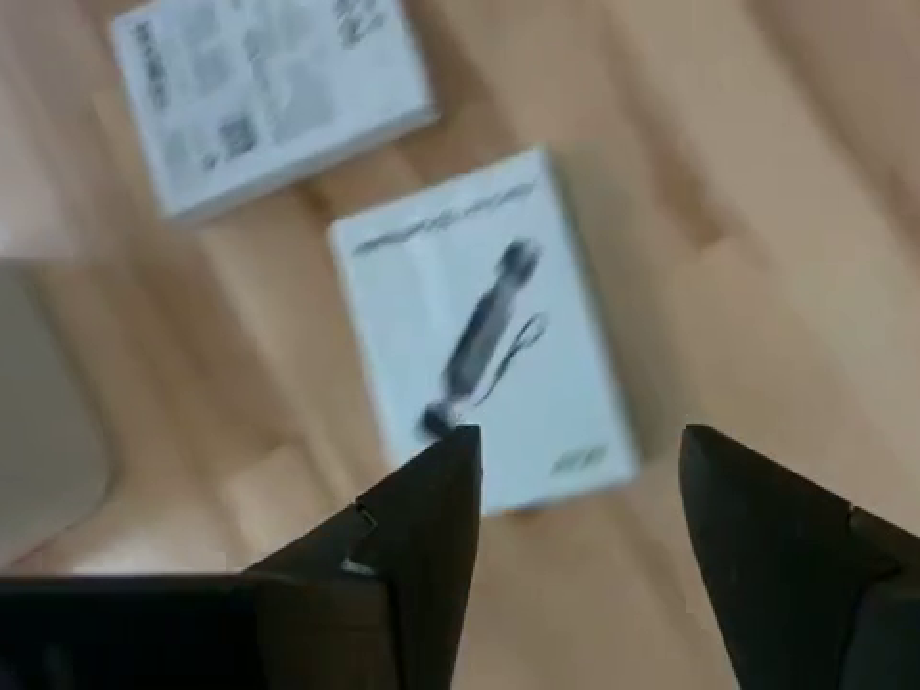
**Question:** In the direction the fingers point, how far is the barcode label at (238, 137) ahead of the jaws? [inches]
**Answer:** 6.0 inches from the fingertips.

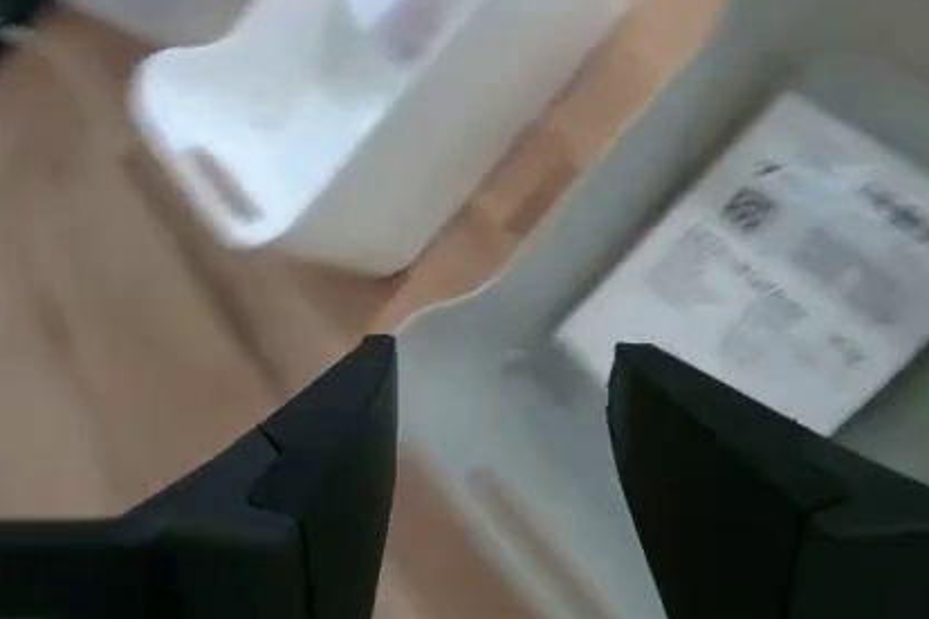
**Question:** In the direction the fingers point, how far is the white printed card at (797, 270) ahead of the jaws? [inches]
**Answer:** 4.6 inches from the fingertips.

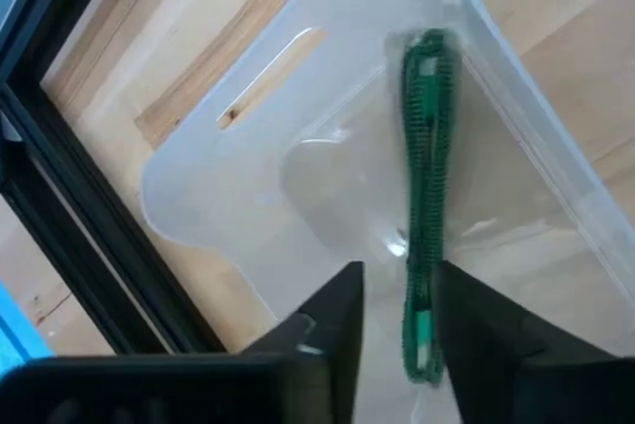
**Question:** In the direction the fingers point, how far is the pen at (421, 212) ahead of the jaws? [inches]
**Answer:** 3.1 inches from the fingertips.

